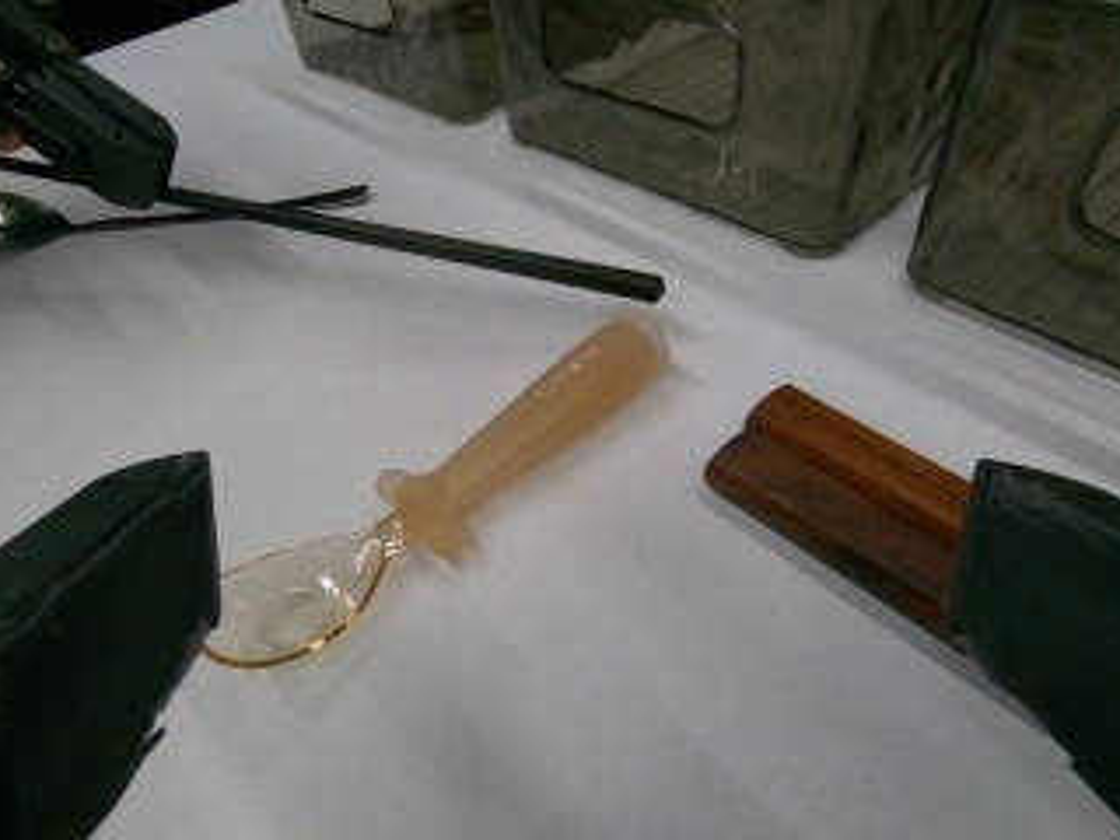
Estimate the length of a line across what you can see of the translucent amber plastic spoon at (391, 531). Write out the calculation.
Actual size ≈ 12.9 cm
Opposite edges: (206, 655), (667, 349)
Apparent size = √((667 − 206)² + (655 − 349)²) = 553 px
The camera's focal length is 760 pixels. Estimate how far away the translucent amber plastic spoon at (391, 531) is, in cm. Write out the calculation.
Depth = focal length × actual size ÷ apparent size = 760 × 12.9 ÷ 553 = 17.7 cm
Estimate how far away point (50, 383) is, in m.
0.245
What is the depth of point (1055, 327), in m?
0.183
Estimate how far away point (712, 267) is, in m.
0.229
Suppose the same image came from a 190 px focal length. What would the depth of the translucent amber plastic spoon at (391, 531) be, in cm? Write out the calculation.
Depth = focal length × actual size ÷ apparent size = 190 × 12.9 ÷ 553 = 4.4 cm
